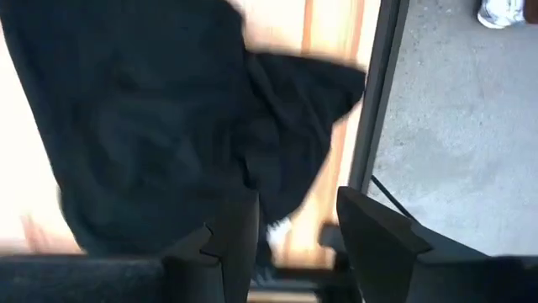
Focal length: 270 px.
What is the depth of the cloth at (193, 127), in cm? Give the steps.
True span ≈ 24.1 cm
Endpoints: (38, 127), (331, 127)
Apparent span = 331 − 38 = 293 px
Distance = focal length × true span / apparent span = 270 × 24.1 / 293 = 22.2 cm
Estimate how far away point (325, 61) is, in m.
0.210
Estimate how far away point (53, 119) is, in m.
0.219
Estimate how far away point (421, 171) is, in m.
1.036
